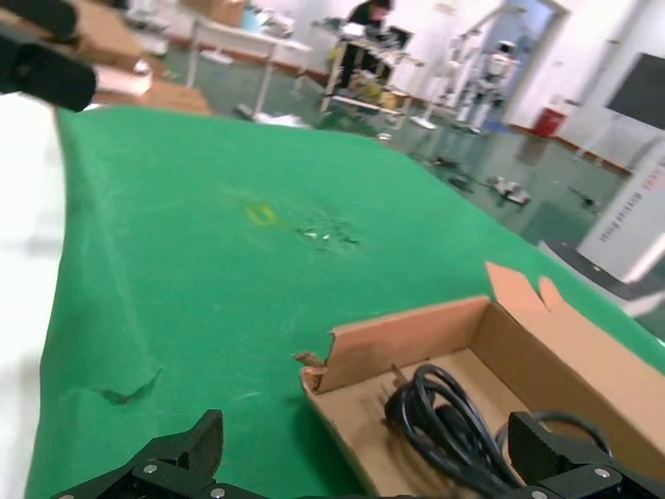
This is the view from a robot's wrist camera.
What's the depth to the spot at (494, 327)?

Estimated at 14.1 in.

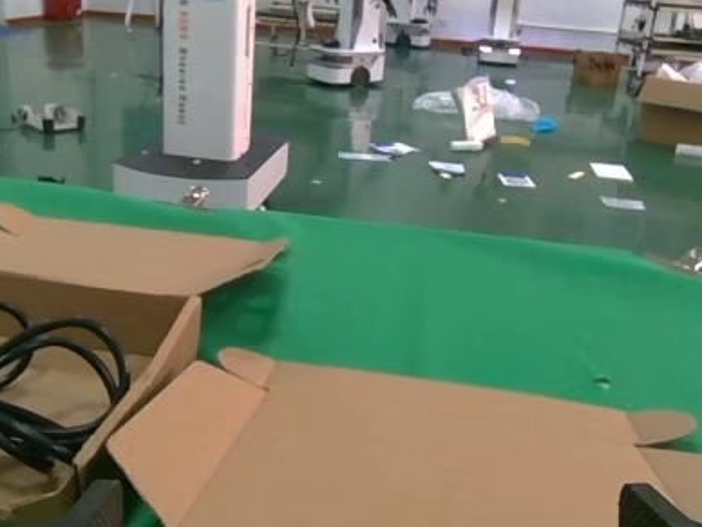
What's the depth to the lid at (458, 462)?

Estimated at 16.0 in.

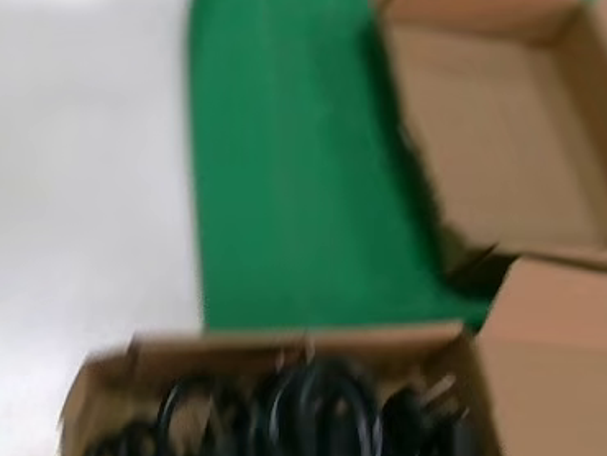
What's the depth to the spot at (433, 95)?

Estimated at 20.5 in.

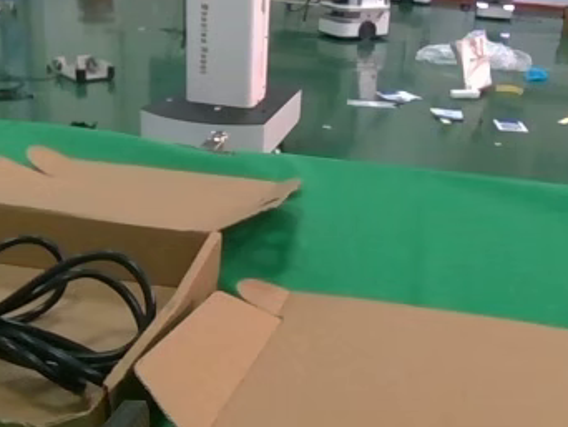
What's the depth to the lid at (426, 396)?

Estimated at 15.0 in.

